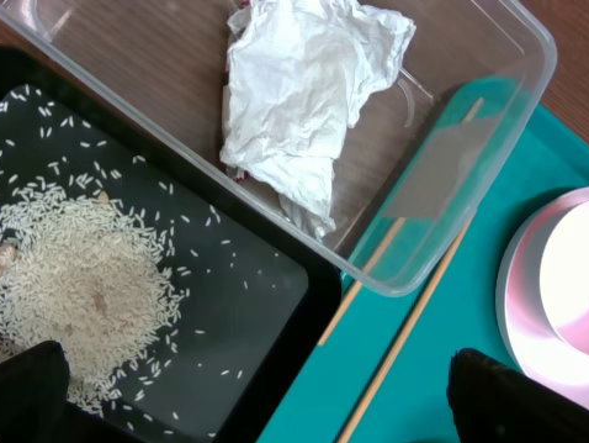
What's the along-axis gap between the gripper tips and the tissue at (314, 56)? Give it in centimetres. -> 20.6 centimetres in the pointing direction.
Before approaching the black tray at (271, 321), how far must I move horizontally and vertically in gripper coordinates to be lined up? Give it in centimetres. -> Shift 0.7 centimetres to the right and 12.2 centimetres down.
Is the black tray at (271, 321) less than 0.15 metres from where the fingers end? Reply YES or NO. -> NO.
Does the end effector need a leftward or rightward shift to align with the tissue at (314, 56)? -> I'm going with right.
